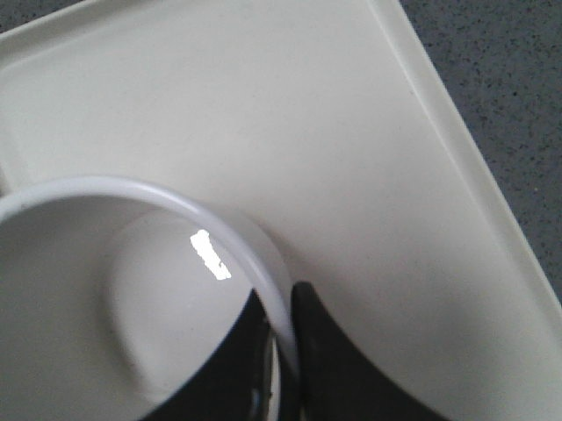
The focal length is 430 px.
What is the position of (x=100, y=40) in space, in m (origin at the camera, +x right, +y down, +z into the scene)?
(-0.089, -0.078, 0.210)

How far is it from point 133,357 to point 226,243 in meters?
0.097

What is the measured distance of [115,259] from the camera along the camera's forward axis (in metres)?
0.165

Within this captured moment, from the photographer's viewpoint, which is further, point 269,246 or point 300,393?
point 269,246

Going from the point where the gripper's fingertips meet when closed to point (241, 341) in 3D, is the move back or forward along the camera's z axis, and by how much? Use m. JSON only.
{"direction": "back", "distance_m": 0.032}

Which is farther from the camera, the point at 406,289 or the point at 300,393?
the point at 406,289

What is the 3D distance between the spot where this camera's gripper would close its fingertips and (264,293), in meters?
0.025

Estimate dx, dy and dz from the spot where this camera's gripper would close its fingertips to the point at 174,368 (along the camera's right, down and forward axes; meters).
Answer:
(-0.043, 0.034, 0.051)

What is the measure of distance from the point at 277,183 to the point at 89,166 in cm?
8.9

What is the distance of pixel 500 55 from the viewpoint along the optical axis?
8.88 inches

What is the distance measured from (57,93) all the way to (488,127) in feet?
0.697

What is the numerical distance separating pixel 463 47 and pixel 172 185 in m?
0.164

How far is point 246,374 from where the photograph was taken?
2.92 inches

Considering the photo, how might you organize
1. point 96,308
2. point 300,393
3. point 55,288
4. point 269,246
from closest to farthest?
point 300,393
point 55,288
point 96,308
point 269,246

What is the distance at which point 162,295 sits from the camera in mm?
169

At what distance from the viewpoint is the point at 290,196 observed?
0.209 metres

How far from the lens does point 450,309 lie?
20.9 cm

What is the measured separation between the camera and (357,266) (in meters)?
0.208

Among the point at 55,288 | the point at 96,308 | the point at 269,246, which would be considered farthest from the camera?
the point at 269,246

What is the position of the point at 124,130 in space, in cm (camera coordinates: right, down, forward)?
(-7.6, -3.4, 20.6)

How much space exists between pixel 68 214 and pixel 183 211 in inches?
1.60

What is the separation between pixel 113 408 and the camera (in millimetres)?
147

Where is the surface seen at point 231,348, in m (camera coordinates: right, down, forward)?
(-0.010, 0.028, 0.083)

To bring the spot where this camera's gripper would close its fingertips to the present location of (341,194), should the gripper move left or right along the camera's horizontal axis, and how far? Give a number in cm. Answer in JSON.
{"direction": "right", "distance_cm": 2.7}

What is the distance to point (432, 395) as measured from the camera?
20.4 cm

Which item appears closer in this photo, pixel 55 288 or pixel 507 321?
pixel 55 288

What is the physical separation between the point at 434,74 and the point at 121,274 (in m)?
0.172
